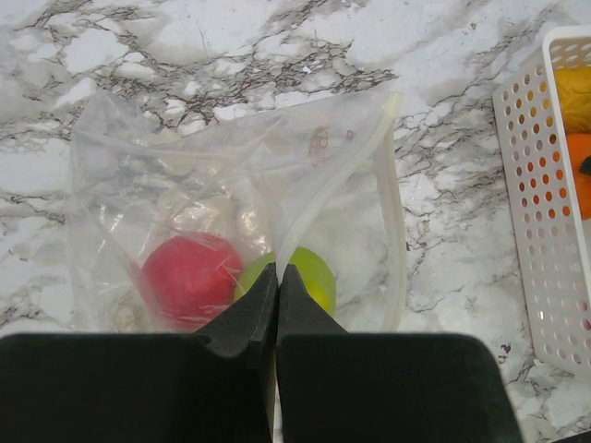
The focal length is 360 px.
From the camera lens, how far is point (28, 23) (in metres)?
0.335

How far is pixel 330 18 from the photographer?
0.362 metres

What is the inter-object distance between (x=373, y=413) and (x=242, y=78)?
0.360 metres

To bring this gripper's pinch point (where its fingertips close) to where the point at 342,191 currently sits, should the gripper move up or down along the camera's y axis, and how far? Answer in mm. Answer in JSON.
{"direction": "up", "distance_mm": 52}

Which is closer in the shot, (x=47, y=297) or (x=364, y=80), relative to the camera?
(x=47, y=297)

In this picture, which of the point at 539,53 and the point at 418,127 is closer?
the point at 539,53

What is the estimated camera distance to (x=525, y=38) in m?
0.380

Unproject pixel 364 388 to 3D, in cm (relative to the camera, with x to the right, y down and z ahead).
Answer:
(0.6, 1.4, 3.0)

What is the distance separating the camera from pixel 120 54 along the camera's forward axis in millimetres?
339

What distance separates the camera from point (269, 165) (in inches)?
13.30

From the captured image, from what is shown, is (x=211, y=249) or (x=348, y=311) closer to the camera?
(x=211, y=249)

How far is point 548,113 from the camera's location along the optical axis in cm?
28.8

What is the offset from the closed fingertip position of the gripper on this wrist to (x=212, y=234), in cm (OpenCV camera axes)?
(-6.9, -1.1, 17.0)

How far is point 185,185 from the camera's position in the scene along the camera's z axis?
1.086ft

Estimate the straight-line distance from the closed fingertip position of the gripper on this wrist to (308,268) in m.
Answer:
0.098

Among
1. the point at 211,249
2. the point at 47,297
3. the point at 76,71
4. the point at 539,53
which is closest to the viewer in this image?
the point at 211,249

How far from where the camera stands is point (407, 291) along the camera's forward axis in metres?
0.339

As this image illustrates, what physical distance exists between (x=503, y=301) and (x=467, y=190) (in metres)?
0.113

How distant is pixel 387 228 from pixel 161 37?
0.931ft

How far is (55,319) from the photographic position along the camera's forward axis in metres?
0.309

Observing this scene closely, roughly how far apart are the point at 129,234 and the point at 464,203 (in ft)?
1.038

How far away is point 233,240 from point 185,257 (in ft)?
0.253

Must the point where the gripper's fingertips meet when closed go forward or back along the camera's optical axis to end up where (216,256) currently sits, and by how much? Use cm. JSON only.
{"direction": "forward", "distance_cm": 11.0}

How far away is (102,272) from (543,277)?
15.34 inches

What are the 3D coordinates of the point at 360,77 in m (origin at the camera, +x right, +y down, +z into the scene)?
(0.062, -0.147, 0.358)

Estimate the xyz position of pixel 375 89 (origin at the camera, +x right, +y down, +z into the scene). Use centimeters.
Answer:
(7.6, -13.6, 35.8)

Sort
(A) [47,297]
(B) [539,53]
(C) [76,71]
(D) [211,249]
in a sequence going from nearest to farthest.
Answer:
(D) [211,249]
(B) [539,53]
(A) [47,297]
(C) [76,71]
